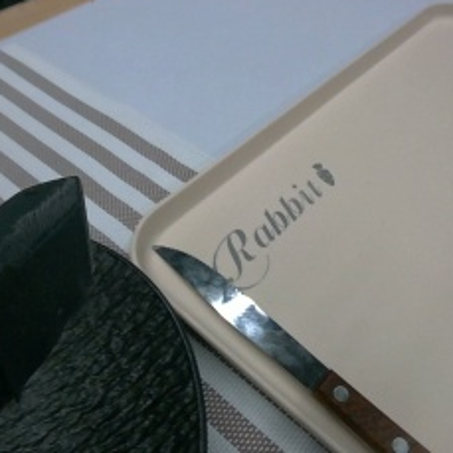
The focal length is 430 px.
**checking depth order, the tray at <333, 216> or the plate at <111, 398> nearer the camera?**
The plate

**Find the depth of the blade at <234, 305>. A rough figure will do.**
~20 cm

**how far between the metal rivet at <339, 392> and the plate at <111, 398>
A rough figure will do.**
~9 cm

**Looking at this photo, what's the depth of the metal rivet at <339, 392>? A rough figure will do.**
~18 cm

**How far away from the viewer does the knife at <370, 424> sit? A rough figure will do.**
~17 cm

